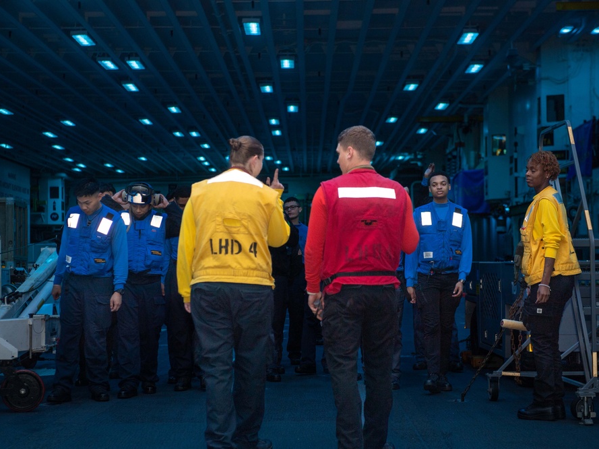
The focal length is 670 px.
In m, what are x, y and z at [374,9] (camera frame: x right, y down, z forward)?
(1.52, -4.34, 13.54)

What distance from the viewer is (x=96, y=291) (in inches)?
227

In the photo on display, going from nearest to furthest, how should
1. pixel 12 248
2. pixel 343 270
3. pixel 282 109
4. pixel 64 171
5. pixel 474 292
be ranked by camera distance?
pixel 343 270, pixel 474 292, pixel 12 248, pixel 282 109, pixel 64 171

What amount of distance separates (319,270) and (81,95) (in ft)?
59.8

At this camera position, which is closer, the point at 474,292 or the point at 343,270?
the point at 343,270

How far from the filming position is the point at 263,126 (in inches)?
997

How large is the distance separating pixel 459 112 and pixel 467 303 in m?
16.7

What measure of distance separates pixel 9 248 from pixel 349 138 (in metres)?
10.7

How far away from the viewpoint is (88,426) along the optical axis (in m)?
4.76

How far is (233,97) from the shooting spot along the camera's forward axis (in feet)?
67.8

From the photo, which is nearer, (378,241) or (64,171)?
(378,241)

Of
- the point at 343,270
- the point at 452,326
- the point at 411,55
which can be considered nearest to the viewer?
the point at 343,270

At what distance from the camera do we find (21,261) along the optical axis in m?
15.3

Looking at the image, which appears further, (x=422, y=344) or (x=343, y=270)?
(x=422, y=344)

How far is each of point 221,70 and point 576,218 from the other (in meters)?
13.3

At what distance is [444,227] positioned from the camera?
6096 millimetres

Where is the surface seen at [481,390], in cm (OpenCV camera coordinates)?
(165, 150, 610)

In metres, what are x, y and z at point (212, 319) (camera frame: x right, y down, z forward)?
(-0.46, 0.50, 3.52)

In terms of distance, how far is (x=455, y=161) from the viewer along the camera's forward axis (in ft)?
85.6

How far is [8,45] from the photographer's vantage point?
15.3 metres

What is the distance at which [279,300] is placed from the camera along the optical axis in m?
6.93

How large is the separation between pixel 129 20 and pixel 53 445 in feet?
37.4

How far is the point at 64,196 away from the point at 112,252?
3598 cm
